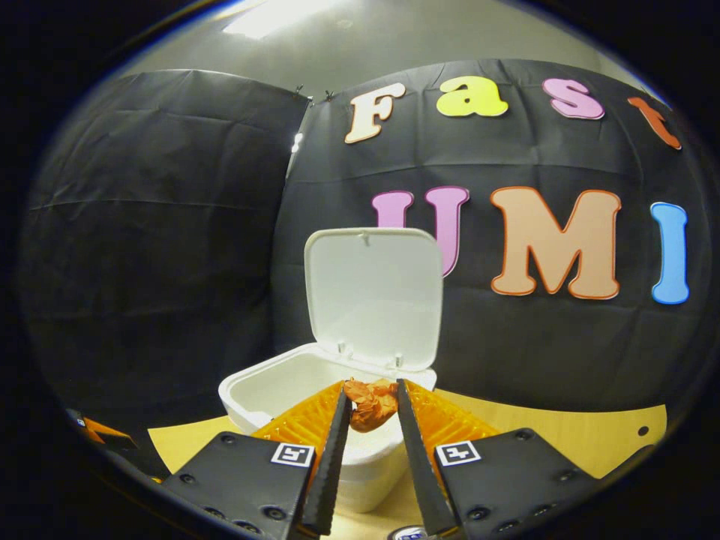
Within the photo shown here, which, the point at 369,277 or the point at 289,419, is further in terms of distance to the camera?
the point at 369,277

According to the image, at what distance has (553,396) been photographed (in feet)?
1.361

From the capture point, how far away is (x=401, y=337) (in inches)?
11.99

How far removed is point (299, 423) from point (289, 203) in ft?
3.878

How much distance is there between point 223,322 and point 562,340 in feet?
3.774

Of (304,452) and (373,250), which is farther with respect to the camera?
(373,250)

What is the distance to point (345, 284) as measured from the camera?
335 millimetres

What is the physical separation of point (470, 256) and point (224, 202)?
0.915 m

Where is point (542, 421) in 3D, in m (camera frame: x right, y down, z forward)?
(0.426, 0.387, 0.345)

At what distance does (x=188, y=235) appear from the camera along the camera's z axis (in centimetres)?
74.7

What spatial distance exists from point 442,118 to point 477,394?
983mm

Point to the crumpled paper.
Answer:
(371,403)

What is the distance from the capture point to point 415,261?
27.8cm

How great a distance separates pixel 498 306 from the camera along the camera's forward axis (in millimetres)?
551

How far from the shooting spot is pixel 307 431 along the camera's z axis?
8.3 centimetres

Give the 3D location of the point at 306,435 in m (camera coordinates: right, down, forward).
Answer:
(-0.024, 0.078, 0.080)

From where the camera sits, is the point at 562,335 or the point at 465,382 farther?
the point at 465,382

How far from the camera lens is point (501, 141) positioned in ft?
1.723
